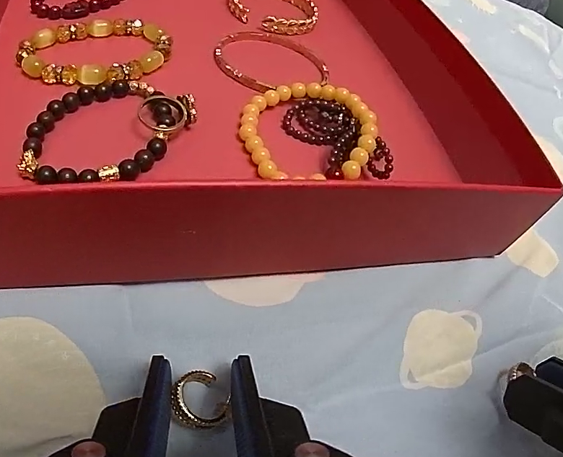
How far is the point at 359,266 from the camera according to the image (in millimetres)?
162

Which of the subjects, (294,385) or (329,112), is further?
(329,112)

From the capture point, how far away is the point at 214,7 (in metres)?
0.252

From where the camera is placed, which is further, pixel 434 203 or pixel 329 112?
pixel 329 112

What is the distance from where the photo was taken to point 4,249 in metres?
0.103

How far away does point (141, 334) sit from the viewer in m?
0.128

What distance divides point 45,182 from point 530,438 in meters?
0.213

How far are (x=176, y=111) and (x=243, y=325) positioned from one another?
3.94 inches

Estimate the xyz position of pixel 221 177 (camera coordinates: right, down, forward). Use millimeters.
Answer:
(-23, -20, 172)

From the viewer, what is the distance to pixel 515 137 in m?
0.178

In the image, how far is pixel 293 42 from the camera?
241 mm

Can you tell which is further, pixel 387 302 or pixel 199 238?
pixel 387 302

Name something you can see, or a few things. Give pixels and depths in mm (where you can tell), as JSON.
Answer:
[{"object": "red tray", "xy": [198, 234], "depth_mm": 120}, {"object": "gold hoop earring", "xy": [194, 400]}]

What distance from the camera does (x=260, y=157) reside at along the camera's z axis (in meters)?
0.177

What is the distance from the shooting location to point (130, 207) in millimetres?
103

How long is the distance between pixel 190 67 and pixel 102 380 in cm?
15.7

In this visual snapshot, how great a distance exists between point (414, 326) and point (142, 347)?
0.097m

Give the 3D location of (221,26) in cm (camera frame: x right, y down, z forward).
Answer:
(-3.1, -11.9, 24.0)
